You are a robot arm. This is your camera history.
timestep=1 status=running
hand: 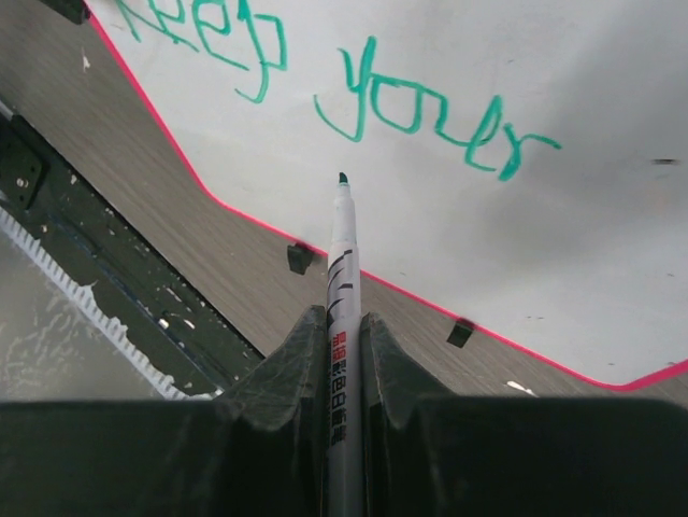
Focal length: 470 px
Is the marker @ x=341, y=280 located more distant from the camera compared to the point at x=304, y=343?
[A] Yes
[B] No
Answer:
[A]
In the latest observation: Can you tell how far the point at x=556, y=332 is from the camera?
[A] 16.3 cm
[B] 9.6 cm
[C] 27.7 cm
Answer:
[C]
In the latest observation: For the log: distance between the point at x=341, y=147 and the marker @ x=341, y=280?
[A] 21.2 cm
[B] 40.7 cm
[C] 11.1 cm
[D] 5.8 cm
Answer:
[C]
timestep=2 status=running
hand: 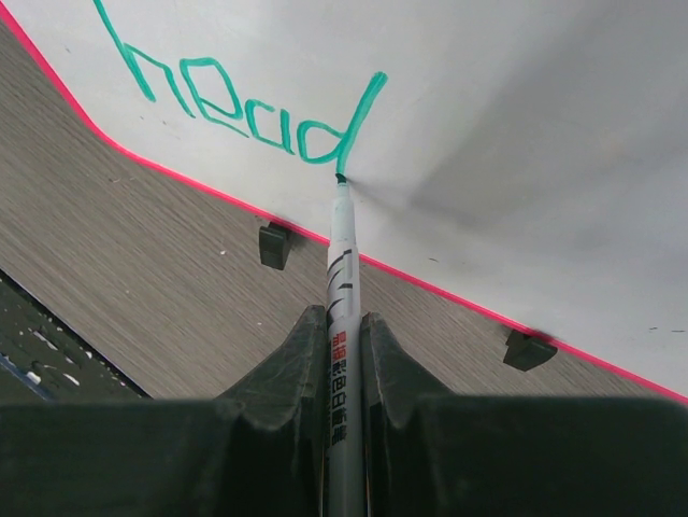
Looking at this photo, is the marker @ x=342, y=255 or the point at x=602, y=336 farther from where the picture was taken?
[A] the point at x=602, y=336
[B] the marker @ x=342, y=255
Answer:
[A]
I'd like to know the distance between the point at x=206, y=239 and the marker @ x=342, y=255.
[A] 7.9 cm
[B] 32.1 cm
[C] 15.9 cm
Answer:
[C]
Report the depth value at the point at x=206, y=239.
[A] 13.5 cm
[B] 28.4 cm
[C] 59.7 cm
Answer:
[B]
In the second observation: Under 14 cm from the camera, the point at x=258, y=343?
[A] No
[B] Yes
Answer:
[A]
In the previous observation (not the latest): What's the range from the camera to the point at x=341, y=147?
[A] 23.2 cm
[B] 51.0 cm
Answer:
[A]
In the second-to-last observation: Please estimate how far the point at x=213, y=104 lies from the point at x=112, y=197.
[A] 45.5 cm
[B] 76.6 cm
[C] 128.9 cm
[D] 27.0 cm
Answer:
[D]
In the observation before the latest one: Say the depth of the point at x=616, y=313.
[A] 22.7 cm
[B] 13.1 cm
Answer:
[A]
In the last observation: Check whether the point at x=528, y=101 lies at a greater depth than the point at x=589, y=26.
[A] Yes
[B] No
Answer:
[A]
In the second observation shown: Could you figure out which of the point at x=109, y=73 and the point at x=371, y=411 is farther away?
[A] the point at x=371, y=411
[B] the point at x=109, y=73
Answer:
[B]
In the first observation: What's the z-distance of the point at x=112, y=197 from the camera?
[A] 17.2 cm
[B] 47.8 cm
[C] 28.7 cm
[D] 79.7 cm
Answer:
[B]
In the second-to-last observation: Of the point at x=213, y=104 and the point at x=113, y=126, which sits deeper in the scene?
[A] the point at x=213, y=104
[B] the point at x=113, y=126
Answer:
[B]
